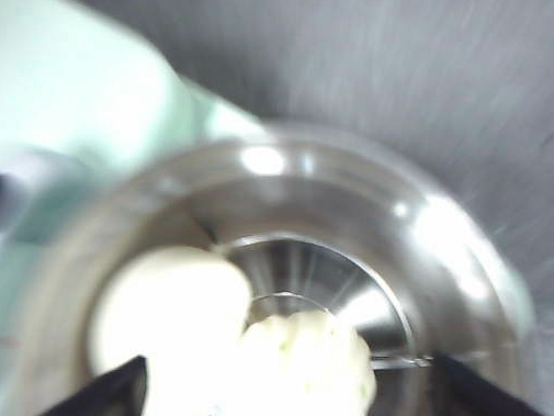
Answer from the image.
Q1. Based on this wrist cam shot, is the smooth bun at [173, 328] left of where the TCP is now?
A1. Yes.

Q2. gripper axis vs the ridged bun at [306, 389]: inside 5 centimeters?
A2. Yes.

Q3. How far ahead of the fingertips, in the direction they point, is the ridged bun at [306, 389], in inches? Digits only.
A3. 1.2

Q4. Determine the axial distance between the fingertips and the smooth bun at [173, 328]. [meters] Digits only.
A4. 0.034

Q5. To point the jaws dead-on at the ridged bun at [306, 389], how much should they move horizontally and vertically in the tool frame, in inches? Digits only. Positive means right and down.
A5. [0.2, 1.1]

